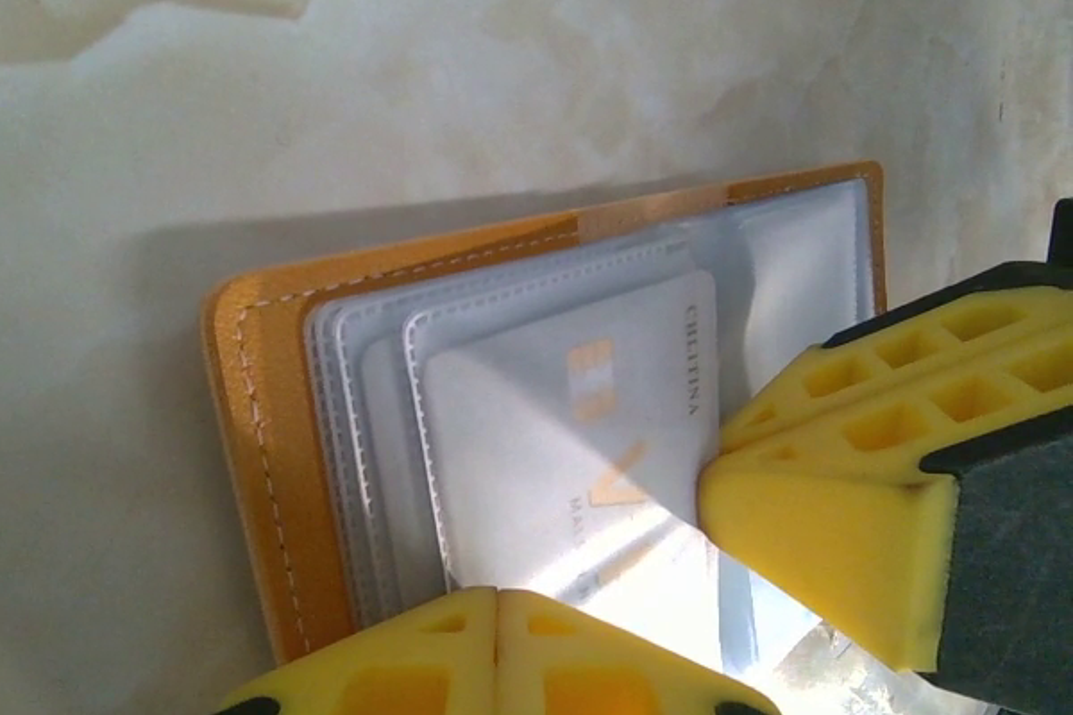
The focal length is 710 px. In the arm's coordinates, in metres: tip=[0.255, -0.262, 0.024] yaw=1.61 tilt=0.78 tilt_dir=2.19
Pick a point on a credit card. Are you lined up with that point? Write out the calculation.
Credit card: at (553, 454)
Where the gripper would land if lowered straight down: (440, 599)
Error right in the image ≈ 0.008 m
Error up in the image ≈ 0.023 m
Image right, in the arm's axes = (cos(yaw), sin(yaw)) = (cos(1.61), sin(1.61)) = (-0.039, 0.999)
Image up, in the arm's axes = (-sin(yaw), cos(yaw)) = (-0.999, -0.039)
Move = error right × image right + error up × image up = 0.008 × (-0.039, 0.999) + 0.023 × (-0.999, -0.039) = (-0.023, 0.007) m
New position = tip + move = (0.255, -0.262) + (-0.023, 0.007) = (0.232, -0.255) m
Distance to move = √((-0.023)² + 0.007²) = 0.024 m
Lined up (within 0.02 m)? 0.024 ≥ 0.02, so no
